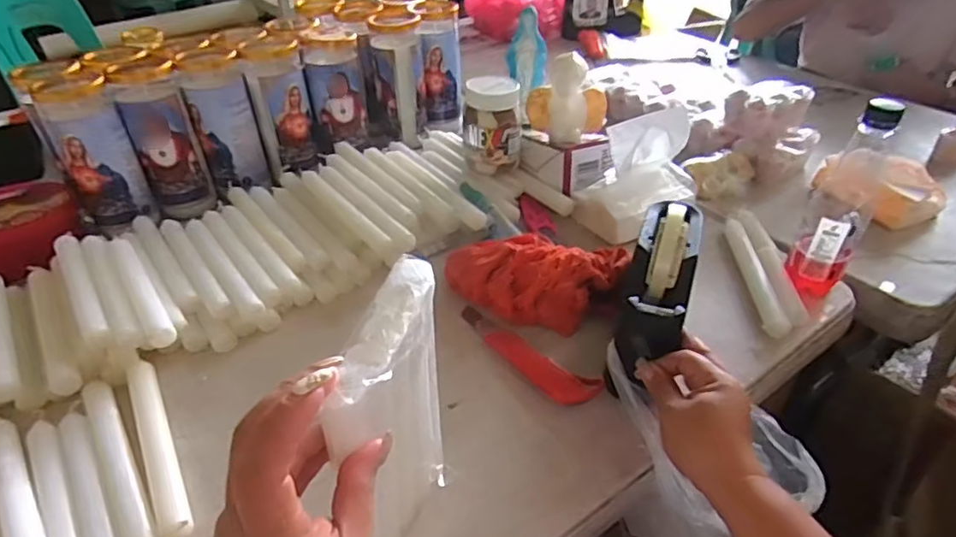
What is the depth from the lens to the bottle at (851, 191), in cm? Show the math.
Edges: (877, 97), (808, 300)
Physical span across the line of sight ≈ 20.8 cm
Apparent span = √((877 − 808)² + (300 − 97)²) = 214 px
Focal length ≈ 590 px
Depth = focal length × physical span / apparent span = 590 × 20.8 / 214 = 57.3 cm
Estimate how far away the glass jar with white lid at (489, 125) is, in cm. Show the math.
Edges: (491, 75), (491, 174)
Physical span across the line of sight ≈ 12.3 cm
Apparent span = 174 − 75 = 99 px
Depth = focal length × physical span / apparent span = 590 × 12.3 / 99 = 73.3 cm
